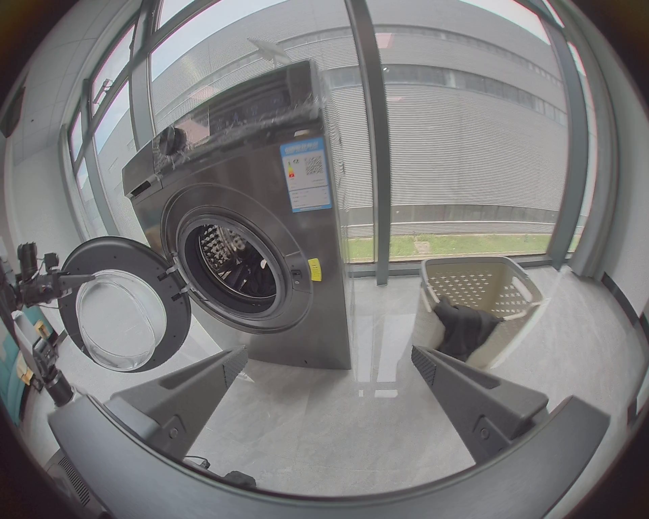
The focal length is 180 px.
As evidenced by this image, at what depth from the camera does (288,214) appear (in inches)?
11.63

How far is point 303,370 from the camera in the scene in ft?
2.02

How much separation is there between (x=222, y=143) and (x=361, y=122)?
2.336ft

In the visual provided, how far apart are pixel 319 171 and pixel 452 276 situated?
1.919 ft

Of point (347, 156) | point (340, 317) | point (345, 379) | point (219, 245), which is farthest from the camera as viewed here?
point (347, 156)

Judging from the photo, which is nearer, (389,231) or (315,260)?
(315,260)

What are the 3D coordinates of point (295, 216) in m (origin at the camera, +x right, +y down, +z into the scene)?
(-0.050, -0.073, 0.295)

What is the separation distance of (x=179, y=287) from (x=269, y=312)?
0.29m

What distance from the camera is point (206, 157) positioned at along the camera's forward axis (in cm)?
24.9

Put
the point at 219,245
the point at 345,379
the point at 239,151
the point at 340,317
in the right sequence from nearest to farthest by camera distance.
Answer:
the point at 239,151 → the point at 340,317 → the point at 345,379 → the point at 219,245

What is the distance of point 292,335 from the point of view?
1.613 ft

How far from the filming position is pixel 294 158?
24.2cm

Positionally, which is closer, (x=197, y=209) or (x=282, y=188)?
(x=282, y=188)

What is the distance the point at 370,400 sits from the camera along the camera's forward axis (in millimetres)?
484

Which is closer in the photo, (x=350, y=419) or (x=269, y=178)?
(x=269, y=178)

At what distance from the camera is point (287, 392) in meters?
0.55

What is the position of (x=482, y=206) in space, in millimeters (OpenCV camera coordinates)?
(903, -300, 769)

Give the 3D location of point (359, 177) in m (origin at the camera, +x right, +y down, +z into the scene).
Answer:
(0.171, -0.402, 0.815)

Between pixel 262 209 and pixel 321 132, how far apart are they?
16.2 cm

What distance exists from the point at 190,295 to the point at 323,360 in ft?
1.66

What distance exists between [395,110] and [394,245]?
28.07 inches

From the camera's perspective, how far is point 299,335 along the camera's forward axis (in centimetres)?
48.7

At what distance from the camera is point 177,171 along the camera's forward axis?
267 mm
